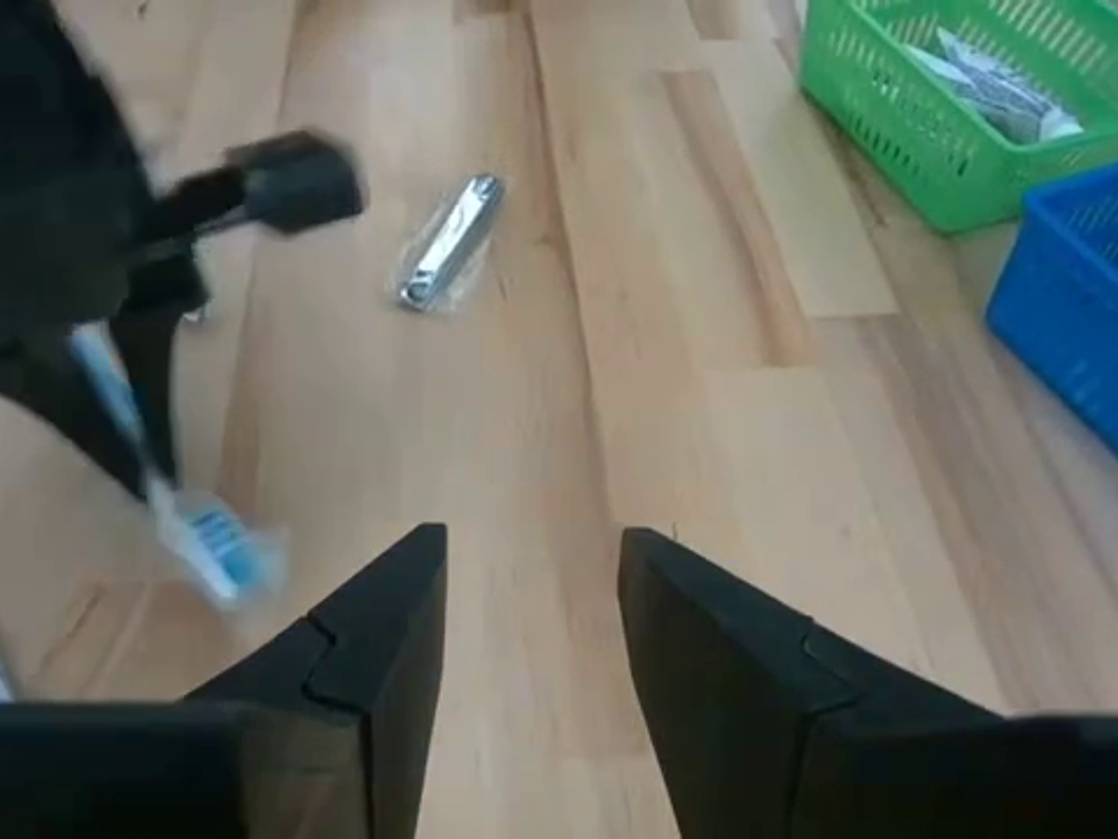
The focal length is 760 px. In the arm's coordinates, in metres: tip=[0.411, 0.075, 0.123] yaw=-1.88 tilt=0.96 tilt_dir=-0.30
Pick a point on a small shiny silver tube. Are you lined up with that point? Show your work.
Small shiny silver tube: at (450, 238)
Going straight down, the gripper lands at: (519, 748)
Gap right in the picture ≈ -0.022 m
Gap up in the picture ≈ 0.199 m
Picture right, in the arm's axes = (cos(yaw), sin(yaw)) = (cos(-1.88), sin(-1.88)) = (-0.304, -0.953)
Picture up, in the arm's axes = (-sin(yaw), cos(yaw)) = (0.953, -0.304)
Move = gap right × picture right + gap up × picture up = -0.022 × (-0.304, -0.953) + 0.199 × (0.953, -0.304) = (0.196, -0.040) m
Target = tip + move = (0.411, 0.075) + (0.196, -0.040) = (0.607, 0.035) m
Distance to move = √(0.196² + (-0.040)²) = 0.200 m
Lined up (within 0.02 m)? 0.200 ≥ 0.02, so no
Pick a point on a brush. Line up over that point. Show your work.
Brush: at (168, 504)
Going straight down, the gripper lands at: (519, 748)
Gap right in the picture ≈ -0.114 m
Gap up in the picture ≈ 0.074 m
Picture right, in the arm's axes = (cos(yaw), sin(yaw)) = (cos(-1.88), sin(-1.88)) = (-0.304, -0.953)
Picture up, in the arm's axes = (-sin(yaw), cos(yaw)) = (0.953, -0.304)
Move = gap right × picture right + gap up × picture up = -0.114 × (-0.304, -0.953) + 0.074 × (0.953, -0.304) = (0.105, 0.086) m
Target = tip + move = (0.411, 0.075) + (0.105, 0.086) = (0.516, 0.161) m
Distance to move = √(0.105² + 0.086²) = 0.136 m
Lined up before the move (within 0.02 m)? 0.136 ≥ 0.02, so no
